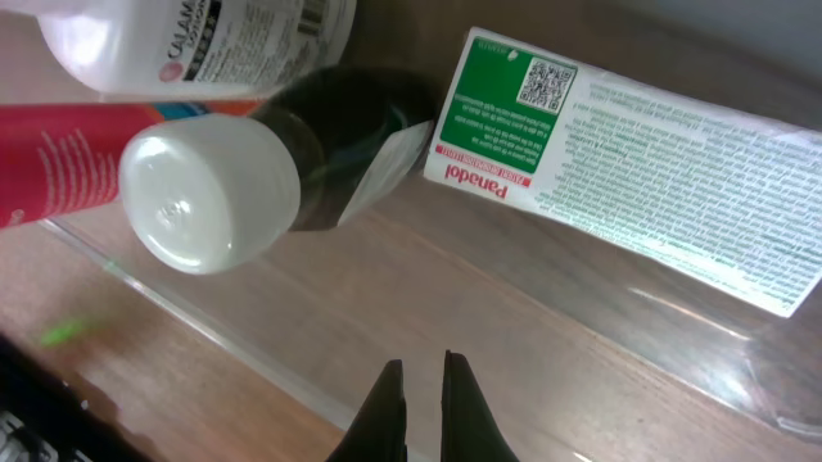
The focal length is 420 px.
The span of the white cap at <209, 180> from edge to edge is 36 mm.
